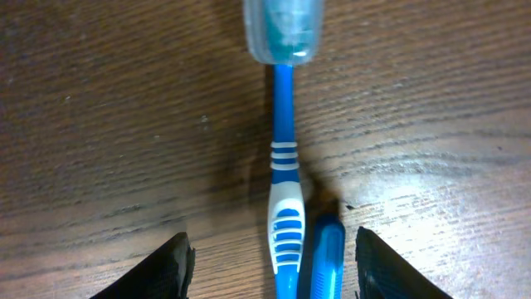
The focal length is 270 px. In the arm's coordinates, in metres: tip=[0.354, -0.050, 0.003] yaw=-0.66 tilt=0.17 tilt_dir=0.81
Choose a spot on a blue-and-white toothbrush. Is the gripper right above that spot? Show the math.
Blue-and-white toothbrush: at (283, 21)
Spot straight below the gripper: (262, 243)
Offset right in the image ≈ 0.006 m
Offset up in the image ≈ 0.074 m
Image right, in the arm's axes = (cos(yaw), sin(yaw)) = (cos(-0.66), sin(-0.66)) = (0.790, -0.613)
Image up, in the arm's axes = (-sin(yaw), cos(yaw)) = (0.613, 0.790)
Move = offset right × image right + offset up × image up = 0.006 × (0.790, -0.613) + 0.074 × (0.613, 0.790) = (0.050, 0.055) m
New position = tip + move = (0.354, -0.050) + (0.050, 0.055) = (0.404, 0.005) m
Distance to move = √(0.050² + 0.055²) = 0.074 m
Lined up (within 0.02 m)? 0.074 ≥ 0.02, so no
